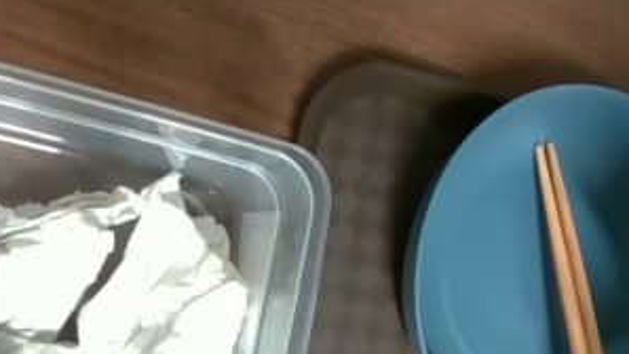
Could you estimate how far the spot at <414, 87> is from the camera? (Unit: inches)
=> ~14.5 in
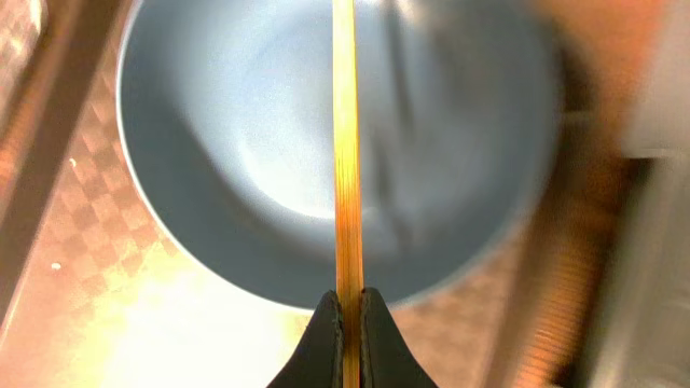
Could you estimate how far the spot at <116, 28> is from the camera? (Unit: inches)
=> ~7.9 in
